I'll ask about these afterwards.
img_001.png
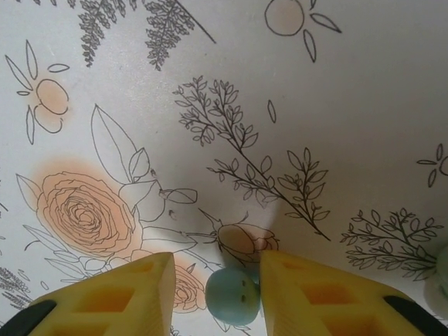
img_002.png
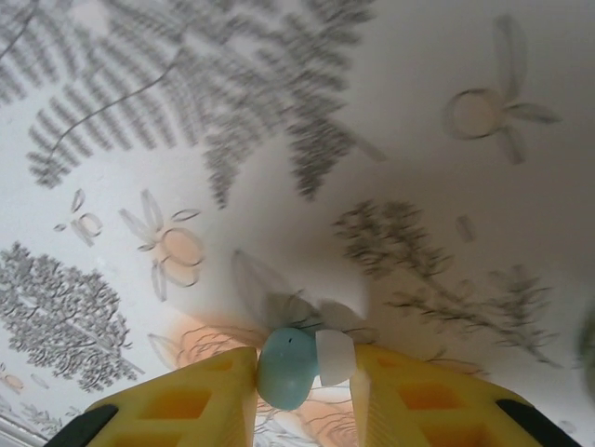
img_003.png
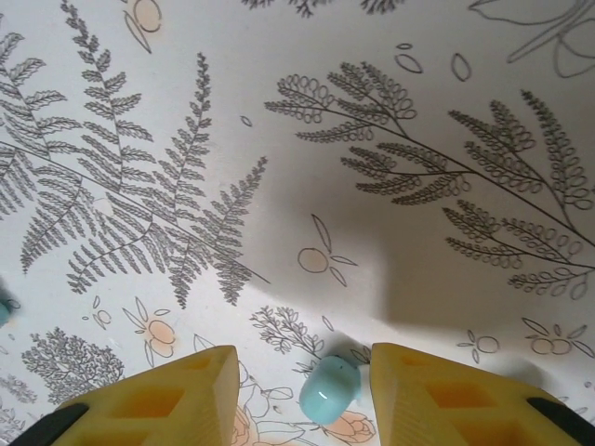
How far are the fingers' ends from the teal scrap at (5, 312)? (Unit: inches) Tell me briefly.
That's about 5.2 inches.
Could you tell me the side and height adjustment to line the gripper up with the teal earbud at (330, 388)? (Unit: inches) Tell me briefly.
Adjust 0.3 inches right and 0.6 inches down.
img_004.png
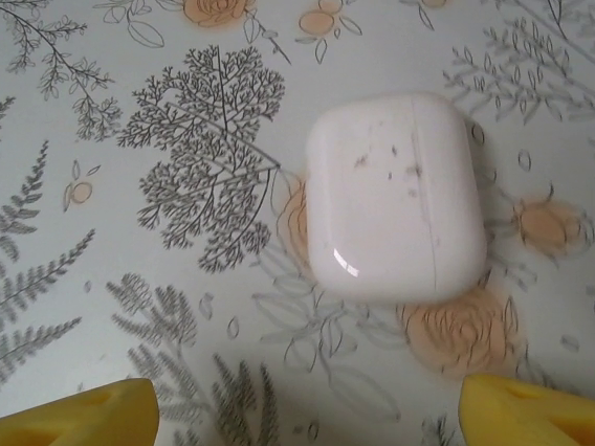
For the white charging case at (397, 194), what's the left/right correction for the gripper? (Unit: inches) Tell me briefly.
Best guess: 0.9 inches right.
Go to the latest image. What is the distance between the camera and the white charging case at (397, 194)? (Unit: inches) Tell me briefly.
Around 3.9 inches.
